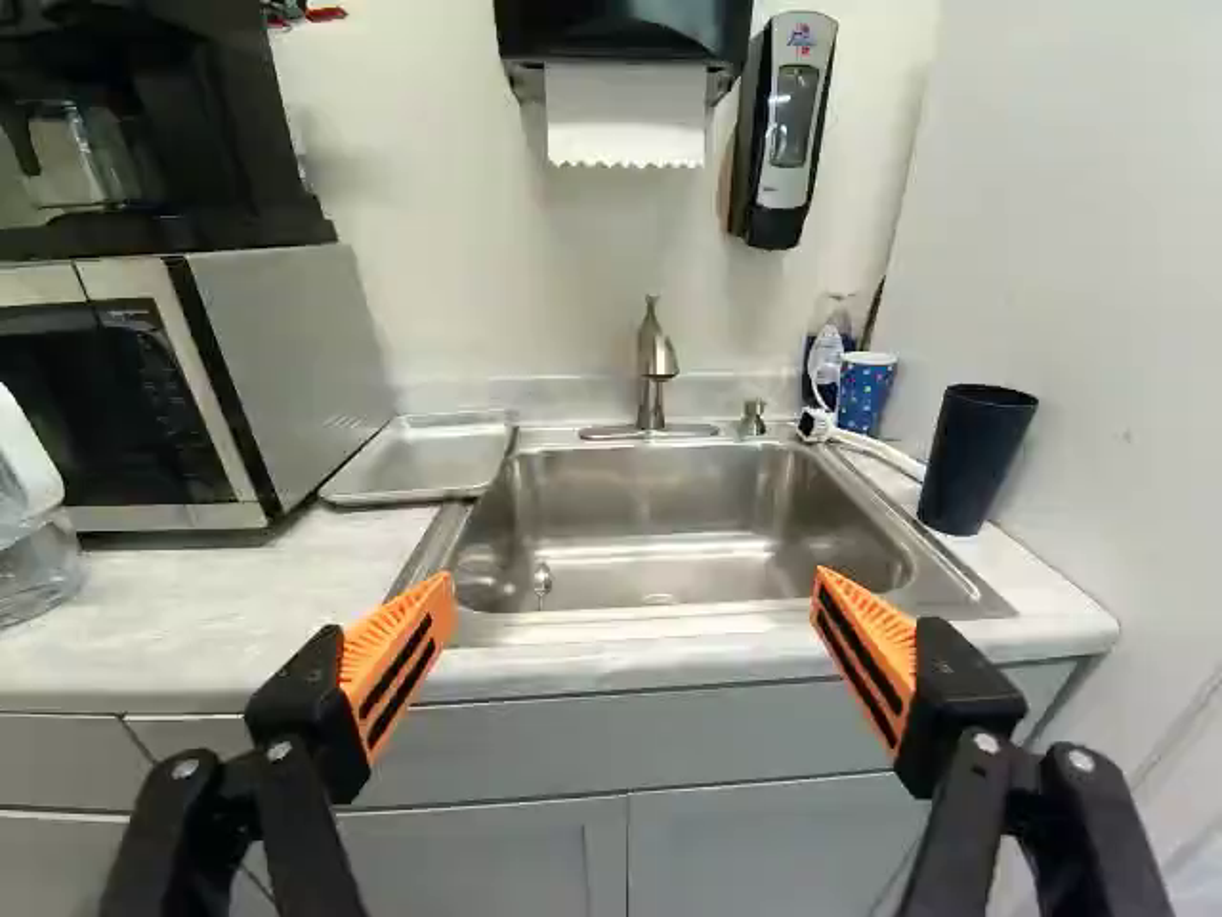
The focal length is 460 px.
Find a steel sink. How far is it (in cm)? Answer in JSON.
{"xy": [657, 545], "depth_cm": 85.7}
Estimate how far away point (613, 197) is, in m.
0.770
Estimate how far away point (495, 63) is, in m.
0.672
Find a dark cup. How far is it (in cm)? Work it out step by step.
Pixel: (976, 459)
Opposite edges: (957, 535), (994, 385)
Apparent size = sqrt((994 - 957)^2 + (535 - 385)^2) = 154 px
Actual size: about 18.4 cm
Distance = focal length * actual size / apparent size = 460 * 18.4 / 154 = 55.0 cm
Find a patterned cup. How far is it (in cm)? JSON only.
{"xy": [863, 394], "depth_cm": 77.1}
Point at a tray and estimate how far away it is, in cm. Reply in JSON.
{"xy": [421, 463], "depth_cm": 72.6}
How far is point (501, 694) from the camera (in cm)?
40.5
